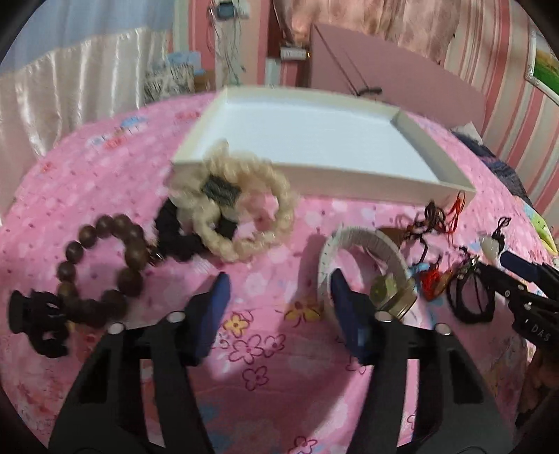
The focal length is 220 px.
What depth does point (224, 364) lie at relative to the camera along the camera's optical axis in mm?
95

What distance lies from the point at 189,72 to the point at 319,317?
96.7 centimetres

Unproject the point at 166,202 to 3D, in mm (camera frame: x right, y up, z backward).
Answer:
(-82, 15, -141)

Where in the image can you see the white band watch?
(370, 265)

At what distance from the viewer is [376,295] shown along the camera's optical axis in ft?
0.410

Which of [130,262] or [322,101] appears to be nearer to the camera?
[130,262]

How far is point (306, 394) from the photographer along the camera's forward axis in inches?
3.38

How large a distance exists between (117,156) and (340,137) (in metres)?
0.300

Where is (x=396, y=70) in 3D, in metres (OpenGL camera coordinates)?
(0.758, 0.992, -0.989)

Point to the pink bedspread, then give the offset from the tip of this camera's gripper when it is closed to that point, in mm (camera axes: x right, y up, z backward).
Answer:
[280, 349], offset (1, -35, 27)

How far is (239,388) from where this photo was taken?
0.087 metres

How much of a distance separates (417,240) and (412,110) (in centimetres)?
153.8

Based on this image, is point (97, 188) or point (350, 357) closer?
point (350, 357)

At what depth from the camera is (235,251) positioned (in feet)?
0.417

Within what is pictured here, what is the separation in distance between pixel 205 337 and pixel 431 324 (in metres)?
0.143

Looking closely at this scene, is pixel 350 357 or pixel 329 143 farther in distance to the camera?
pixel 329 143

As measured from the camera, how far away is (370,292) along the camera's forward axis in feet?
0.426

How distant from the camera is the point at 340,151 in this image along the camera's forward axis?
0.246 m

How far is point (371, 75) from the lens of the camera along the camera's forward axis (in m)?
1.004
